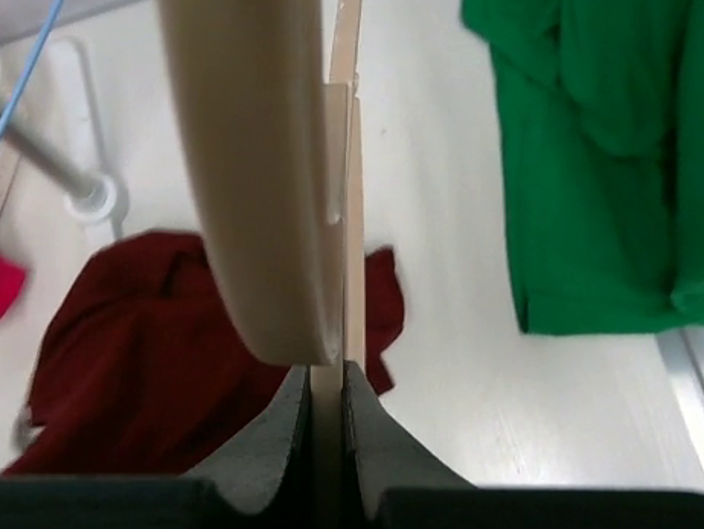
the point at <29, 37> depth from viewpoint	66.6 centimetres.
estimated 3D distance, the point at <131, 468> to the point at <390, 192>	34.0 centimetres.
depth at the point at <390, 192>	57.5 centimetres.
line length the point at <142, 5> to the point at <529, 25>	40.9 centimetres.
point-to-point distance the point at <659, 25>–the point at <29, 37>	62.9 centimetres.
farther from camera (the point at <142, 5> vs the point at <131, 468>)	The point at <142, 5>.
estimated depth of the point at <529, 25>	58.7 centimetres.
